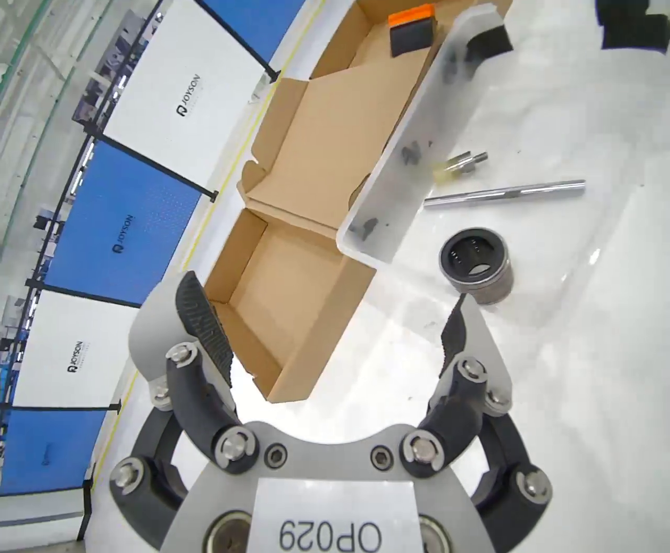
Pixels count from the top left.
<question>I need the actual distance from the spot at pixel (299, 164) to the spot at pixel (190, 139), not the on-screen one.
1. 1.2 m
2. 5.0 m
3. 2.4 m</question>
<answer>3.</answer>
<question>which one is more distant the orange-capped black block located at (412, 28) or the spot at pixel (363, 27)
1. the orange-capped black block located at (412, 28)
2. the spot at pixel (363, 27)</question>
<answer>2.</answer>
<question>the depth at the spot at pixel (218, 203)?
1. 0.3 m
2. 0.6 m
3. 2.4 m
4. 1.2 m</question>
<answer>3.</answer>
<question>I'd like to know the distance between the spot at pixel (218, 203) and the orange-capped black block located at (412, 28).
1. 4.3 m
2. 2.4 m
3. 1.3 m</question>
<answer>2.</answer>
<question>Distance of the spot at pixel (257, 458) relative to the spot at pixel (286, 40)?
1. 1.3 m
2. 2.1 m
3. 3.4 m</question>
<answer>3.</answer>
<question>The spot at pixel (299, 164) is how far from the camera?
1. 0.9 m
2. 0.2 m
3. 0.4 m</question>
<answer>3.</answer>
